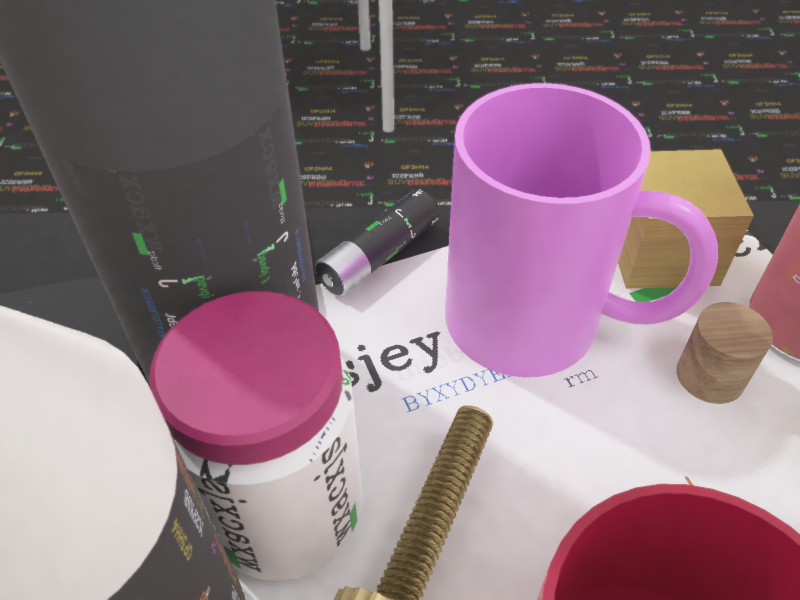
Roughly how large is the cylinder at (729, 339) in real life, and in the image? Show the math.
Physical size: about 4.4 cm
Edge pixels: (700, 399), (746, 307)
Size in pixels = sqrt((746 - 700)^2 + (399 - 307)^2) = 103 px
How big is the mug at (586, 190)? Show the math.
Physical size: about 11.8 cm
Edge pixels: (576, 362), (592, 92)
Size in pixels = sqrt((592 - 576)^2 + (362 - 92)^2) = 270 px
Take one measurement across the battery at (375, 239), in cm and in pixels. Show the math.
Physical size: about 2.0 cm
Edge pixels: (365, 226), (389, 257)
Size in pixels = sqrt((389 - 365)^2 + (257 - 226)^2) = 39 px
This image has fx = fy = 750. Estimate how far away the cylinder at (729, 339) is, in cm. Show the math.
Depth = focal length * physical size / size in pixels = 750 * 4.4 / 103 = 32.0 cm
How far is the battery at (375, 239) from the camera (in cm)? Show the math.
Depth = focal length * physical size / size in pixels = 750 * 2.0 / 39 = 38.5 cm
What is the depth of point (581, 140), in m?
0.32
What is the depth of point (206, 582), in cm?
20.4
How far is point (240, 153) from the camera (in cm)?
21.2
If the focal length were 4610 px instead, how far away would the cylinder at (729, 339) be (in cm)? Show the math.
Depth = focal length * physical size / size in pixels = 4610 * 4.4 / 103 = 196.9 cm
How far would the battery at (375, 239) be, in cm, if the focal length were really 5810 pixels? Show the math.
Depth = focal length * physical size / size in pixels = 5810 * 2.0 / 39 = 297.9 cm
